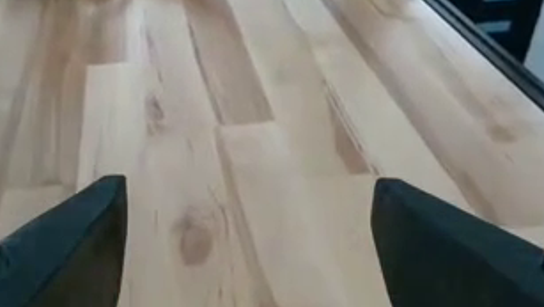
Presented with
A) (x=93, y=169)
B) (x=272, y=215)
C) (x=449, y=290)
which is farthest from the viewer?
(x=93, y=169)

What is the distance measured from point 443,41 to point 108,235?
0.448 meters

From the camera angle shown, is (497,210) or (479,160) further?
(479,160)

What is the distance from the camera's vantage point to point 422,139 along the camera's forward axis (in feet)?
1.255

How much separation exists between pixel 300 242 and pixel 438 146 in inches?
4.88

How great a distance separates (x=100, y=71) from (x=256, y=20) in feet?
0.506

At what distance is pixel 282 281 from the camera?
0.953ft

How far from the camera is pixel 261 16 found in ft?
1.719

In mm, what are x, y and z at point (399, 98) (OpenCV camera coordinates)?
(90, -40, 420)

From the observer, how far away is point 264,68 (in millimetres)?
451

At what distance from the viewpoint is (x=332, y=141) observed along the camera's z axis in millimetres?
380

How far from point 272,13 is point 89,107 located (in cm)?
20.6

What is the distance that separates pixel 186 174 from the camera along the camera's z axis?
34.8 cm

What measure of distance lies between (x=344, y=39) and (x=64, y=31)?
0.248m

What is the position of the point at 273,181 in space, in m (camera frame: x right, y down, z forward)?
(0.000, 0.016, 0.347)

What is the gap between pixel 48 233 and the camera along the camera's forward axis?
77 mm

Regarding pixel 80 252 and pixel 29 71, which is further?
pixel 29 71

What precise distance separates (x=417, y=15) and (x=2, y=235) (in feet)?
1.304

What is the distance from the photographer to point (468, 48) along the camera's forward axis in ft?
1.571

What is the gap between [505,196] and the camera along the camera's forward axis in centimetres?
34.4

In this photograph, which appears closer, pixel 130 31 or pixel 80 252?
pixel 80 252

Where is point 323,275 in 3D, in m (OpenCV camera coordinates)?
(0.024, 0.060, 0.294)

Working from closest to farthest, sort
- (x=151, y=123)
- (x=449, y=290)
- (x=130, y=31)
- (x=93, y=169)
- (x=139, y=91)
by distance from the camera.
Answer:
(x=449, y=290) < (x=93, y=169) < (x=151, y=123) < (x=139, y=91) < (x=130, y=31)
